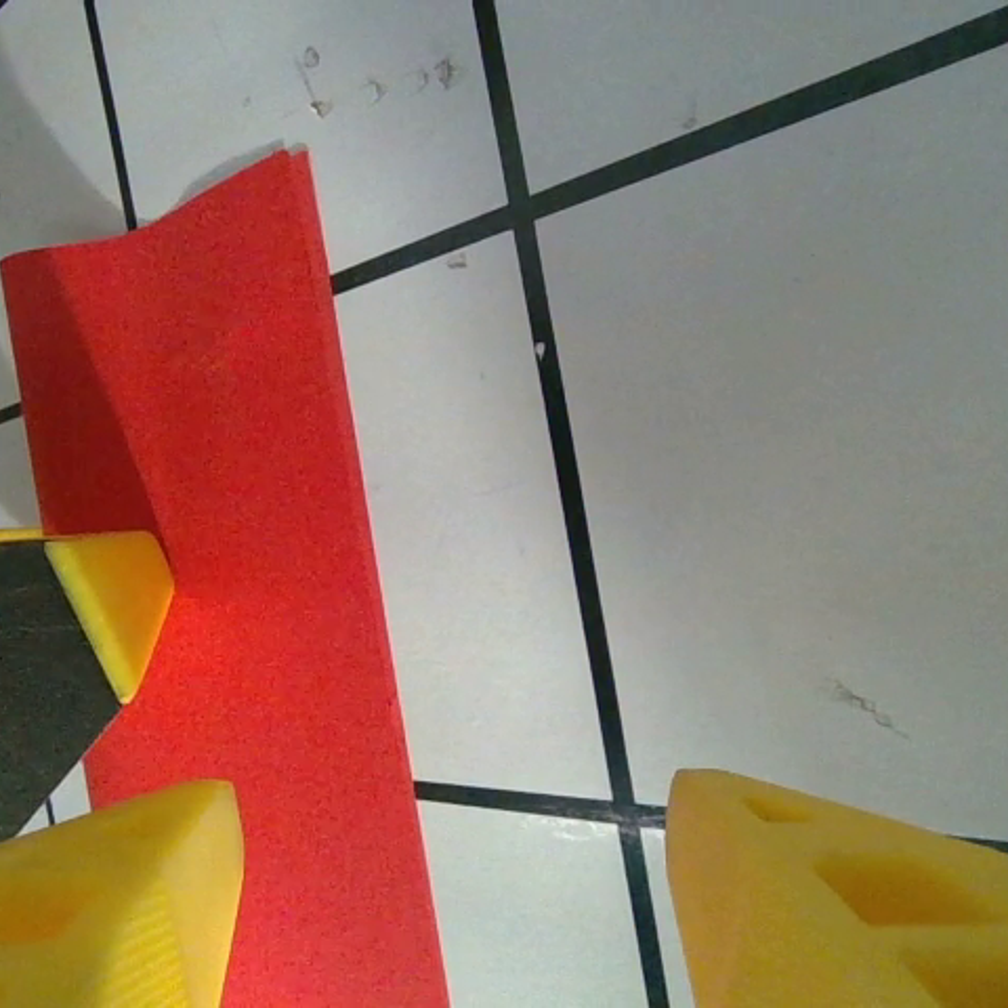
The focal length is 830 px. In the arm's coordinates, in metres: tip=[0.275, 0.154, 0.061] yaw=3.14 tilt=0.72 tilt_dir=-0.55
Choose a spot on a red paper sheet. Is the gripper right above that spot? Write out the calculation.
Red paper sheet: pixel (181, 355)
Going straight down, the gripper lands at: (636, 693)
Offset right in the picture ≈ -0.106 m
Offset up in the picture ≈ 0.060 m
Picture right, in the arm's axes = (cos(yaw), sin(yaw)) = (cos(3.14), sin(3.14)) = (-1.000, 0.002)
Picture up, in the arm's axes = (-sin(yaw), cos(yaw)) = (-0.002, -1.000)
Move = offset right · picture right + offset up · picture up = -0.106 · (-1.000, 0.002) + 0.060 · (-0.002, -1.000) = (0.106, -0.060) m
Target = tip + move = (0.275, 0.154) + (0.106, -0.060) = (0.381, 0.094) m
Length of the move = √(0.106² + (-0.060)²) = 0.122 m
Lined up (within 0.02 m)? 0.122 ≥ 0.02, so no
